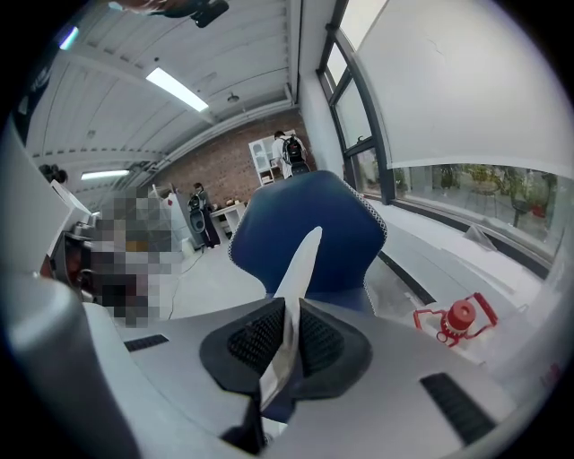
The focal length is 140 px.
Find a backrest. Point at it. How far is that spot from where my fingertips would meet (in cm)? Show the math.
Where the fingertips would meet: at (282, 295), depth ≈ 10.7 cm
Backrest: at (285, 209), depth ≈ 40.1 cm
Forward = object depth - fingertip depth = 40.1 - 10.7 = 29.4 cm
Right of the fingertips ≈ -0.9 cm
Down from the fingertips ≈ -11.9 cm
Straight-line distance = √(forward² + right² + down²) = √(29.4² + (-0.9)² + (-11.9)²) = 31.7 cm
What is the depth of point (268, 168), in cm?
288.7
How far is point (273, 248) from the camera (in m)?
0.419
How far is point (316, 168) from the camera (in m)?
3.048
